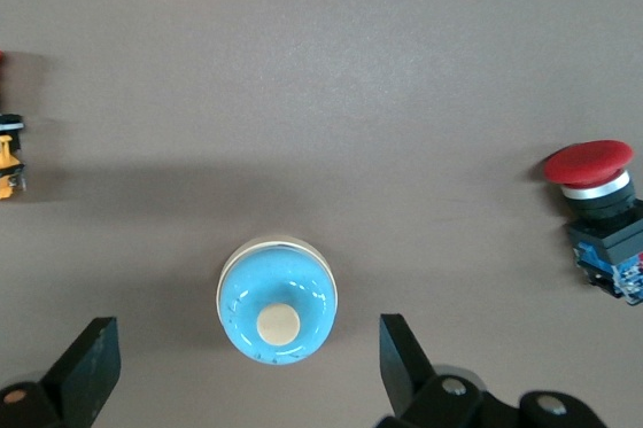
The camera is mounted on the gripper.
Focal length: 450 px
Question: the bell at column 278, row 301, width
Answer: 6 centimetres.

Question: The bell at column 278, row 301 is how far from the camera?
Answer: 21 centimetres.

